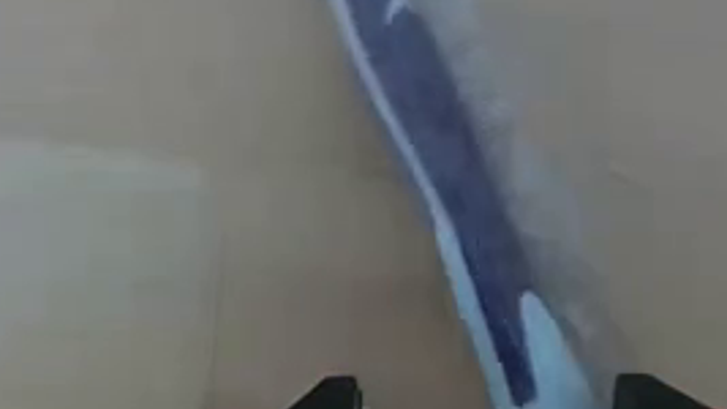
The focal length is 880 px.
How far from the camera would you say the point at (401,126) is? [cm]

11.0 centimeters.

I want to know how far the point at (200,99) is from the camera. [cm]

11.2 centimeters.

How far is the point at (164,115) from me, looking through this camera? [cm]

11.2 centimeters.

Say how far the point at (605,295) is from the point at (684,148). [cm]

2.1 centimeters.

